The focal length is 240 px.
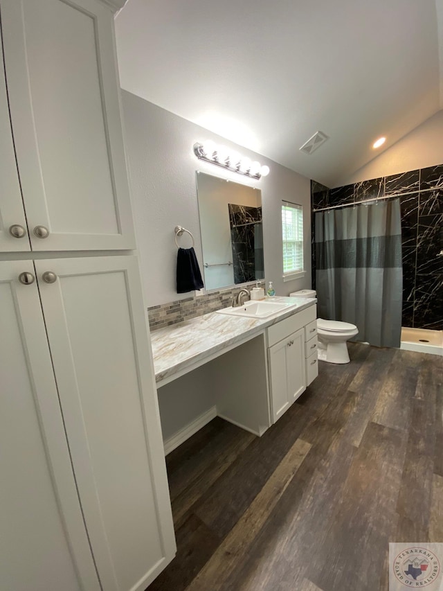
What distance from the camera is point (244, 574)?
39.7 inches

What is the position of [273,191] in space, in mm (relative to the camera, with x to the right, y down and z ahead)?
(540, -1074, 2504)

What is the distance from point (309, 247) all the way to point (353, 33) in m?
2.07

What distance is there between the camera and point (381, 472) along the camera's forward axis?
4.61 ft

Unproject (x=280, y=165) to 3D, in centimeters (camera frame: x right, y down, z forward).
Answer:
(63, -138, 259)

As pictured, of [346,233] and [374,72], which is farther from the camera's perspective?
[346,233]

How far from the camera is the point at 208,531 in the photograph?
1175mm

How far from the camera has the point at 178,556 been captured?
1.09 m

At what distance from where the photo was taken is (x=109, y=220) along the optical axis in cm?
75

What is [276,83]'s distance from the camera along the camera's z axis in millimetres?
1631

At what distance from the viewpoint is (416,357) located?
8.86 feet

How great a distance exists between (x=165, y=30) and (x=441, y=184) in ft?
10.9

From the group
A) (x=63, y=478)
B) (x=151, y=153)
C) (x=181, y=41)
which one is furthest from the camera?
(x=151, y=153)

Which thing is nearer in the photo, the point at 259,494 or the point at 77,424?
the point at 77,424

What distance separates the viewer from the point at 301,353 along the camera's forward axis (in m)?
2.03

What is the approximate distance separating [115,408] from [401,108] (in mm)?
3522

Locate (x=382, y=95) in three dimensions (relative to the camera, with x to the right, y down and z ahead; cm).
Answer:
(142, -176, 213)

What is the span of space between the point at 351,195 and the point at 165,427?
3.62 m

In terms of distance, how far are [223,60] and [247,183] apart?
91cm

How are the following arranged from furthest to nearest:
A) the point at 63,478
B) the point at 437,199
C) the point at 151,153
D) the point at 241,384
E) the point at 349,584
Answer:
the point at 437,199 > the point at 241,384 > the point at 151,153 > the point at 349,584 > the point at 63,478

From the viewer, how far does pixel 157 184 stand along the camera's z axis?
153 centimetres

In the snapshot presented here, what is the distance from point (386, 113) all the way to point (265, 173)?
139cm

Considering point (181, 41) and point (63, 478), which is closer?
point (63, 478)
